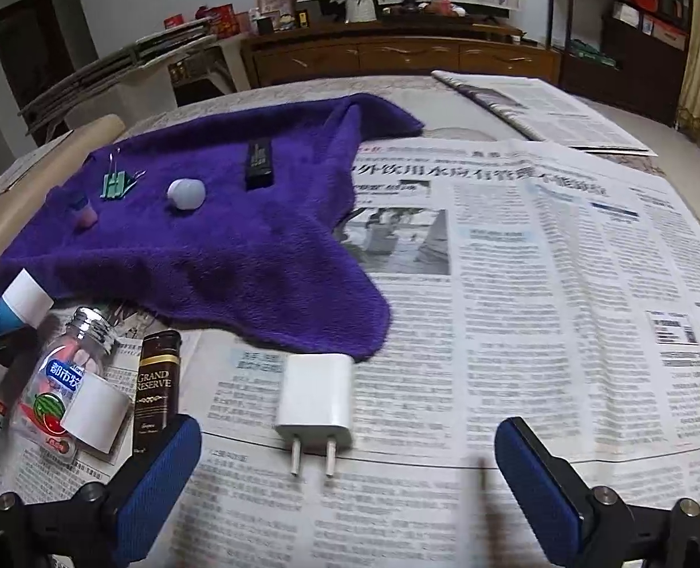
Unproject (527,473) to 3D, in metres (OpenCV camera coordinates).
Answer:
(0.050, 0.051, 0.079)

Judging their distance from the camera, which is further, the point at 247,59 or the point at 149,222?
the point at 247,59

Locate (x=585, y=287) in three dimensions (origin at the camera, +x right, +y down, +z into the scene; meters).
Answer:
(0.131, -0.001, 0.166)

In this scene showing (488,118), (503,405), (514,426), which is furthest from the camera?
(488,118)

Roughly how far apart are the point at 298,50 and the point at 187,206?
1957mm

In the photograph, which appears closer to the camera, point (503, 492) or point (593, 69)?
point (503, 492)

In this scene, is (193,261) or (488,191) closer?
(193,261)

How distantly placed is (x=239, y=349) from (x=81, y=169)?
1.160ft

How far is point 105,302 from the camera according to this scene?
0.20 m

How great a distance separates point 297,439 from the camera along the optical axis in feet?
0.39

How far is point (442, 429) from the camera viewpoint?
12.7cm

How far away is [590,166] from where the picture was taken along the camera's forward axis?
253 mm

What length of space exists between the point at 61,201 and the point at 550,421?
0.46m

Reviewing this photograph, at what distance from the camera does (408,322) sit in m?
0.16

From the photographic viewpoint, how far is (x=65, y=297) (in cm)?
19.6

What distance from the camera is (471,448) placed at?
0.394 feet

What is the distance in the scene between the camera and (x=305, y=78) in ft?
6.01

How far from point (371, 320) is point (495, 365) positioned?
5.9 cm

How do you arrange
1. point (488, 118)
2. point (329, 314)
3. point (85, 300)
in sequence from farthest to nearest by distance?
point (488, 118) > point (85, 300) > point (329, 314)

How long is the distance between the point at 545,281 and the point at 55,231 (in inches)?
17.08

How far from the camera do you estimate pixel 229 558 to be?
97mm

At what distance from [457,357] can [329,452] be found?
7.0 centimetres

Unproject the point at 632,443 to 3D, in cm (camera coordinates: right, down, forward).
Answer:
(12.5, 6.5, 10.6)
